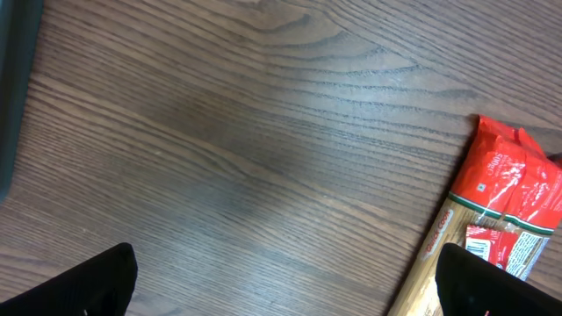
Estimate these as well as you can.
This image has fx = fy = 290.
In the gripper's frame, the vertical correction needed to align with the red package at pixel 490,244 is 0.079 metres down.
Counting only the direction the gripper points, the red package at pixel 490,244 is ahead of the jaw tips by 0.092 metres.
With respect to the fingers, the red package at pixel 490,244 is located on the right.
